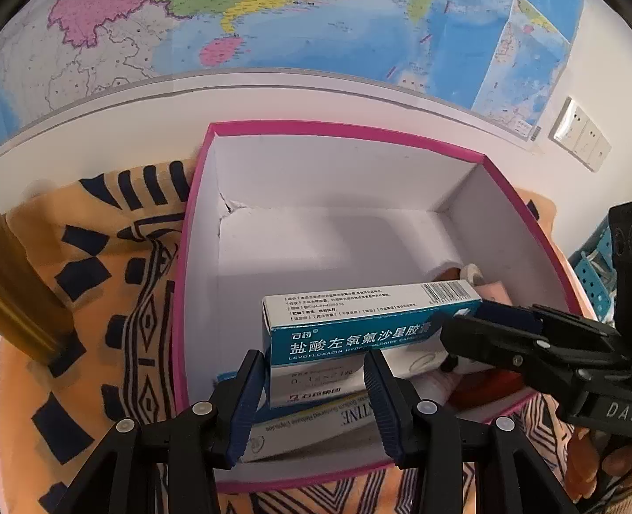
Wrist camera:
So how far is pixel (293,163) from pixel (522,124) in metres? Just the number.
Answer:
0.318
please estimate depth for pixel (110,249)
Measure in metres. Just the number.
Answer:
0.229
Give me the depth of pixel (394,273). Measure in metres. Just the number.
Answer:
0.260
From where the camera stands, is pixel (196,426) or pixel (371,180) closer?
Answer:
pixel (196,426)
